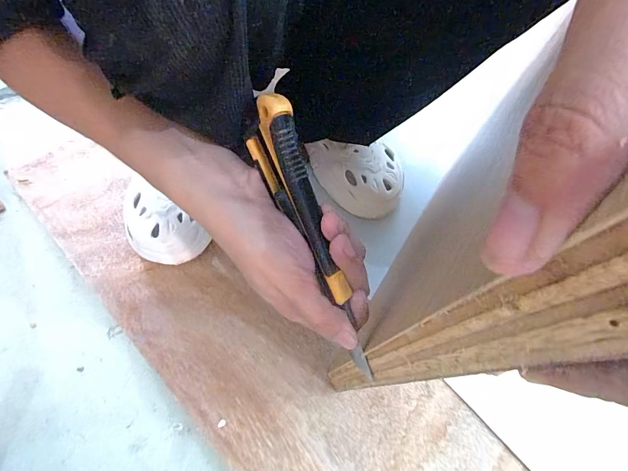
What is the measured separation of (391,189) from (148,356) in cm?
35.0

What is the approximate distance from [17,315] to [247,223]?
1.269 feet

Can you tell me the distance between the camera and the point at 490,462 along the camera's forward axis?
1.195 ft

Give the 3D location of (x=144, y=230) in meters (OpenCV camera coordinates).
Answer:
(-0.193, -0.005, 0.394)

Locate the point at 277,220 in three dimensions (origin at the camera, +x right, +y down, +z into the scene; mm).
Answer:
(-22, -9, 202)

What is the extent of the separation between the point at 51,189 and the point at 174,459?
0.37m

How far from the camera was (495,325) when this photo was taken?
9.2cm

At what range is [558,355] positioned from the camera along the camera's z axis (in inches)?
2.98

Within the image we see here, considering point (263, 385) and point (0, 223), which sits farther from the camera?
point (0, 223)

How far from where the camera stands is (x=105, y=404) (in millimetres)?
374

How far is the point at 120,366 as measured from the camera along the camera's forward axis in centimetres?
39.2

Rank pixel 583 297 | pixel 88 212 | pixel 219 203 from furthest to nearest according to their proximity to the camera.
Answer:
pixel 88 212, pixel 219 203, pixel 583 297

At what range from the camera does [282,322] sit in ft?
1.34

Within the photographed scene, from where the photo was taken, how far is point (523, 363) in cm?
8.6

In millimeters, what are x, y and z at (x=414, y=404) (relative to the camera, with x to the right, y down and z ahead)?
(112, 187, 383)

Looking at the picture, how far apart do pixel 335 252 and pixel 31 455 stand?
38.9cm

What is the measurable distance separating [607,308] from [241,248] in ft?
0.54

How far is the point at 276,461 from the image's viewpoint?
34.7 centimetres

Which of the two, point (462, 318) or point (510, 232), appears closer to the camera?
point (510, 232)

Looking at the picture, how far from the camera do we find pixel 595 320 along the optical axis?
65 mm

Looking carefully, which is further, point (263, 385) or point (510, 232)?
point (263, 385)

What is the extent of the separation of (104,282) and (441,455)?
42.4 centimetres

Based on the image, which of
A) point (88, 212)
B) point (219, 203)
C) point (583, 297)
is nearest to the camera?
point (583, 297)
